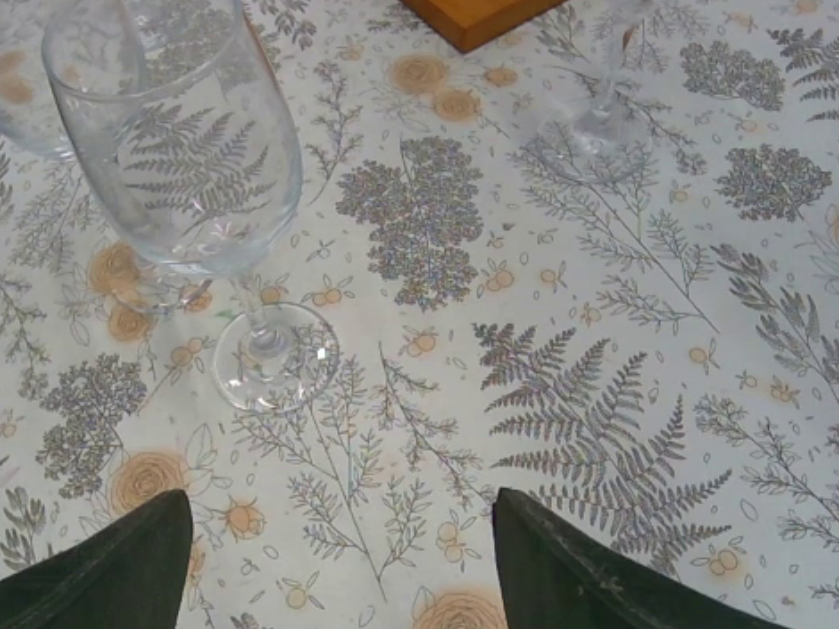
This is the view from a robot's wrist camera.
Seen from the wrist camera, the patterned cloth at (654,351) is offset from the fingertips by 160 millimetres right.
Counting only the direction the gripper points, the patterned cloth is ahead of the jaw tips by 179 millimetres.
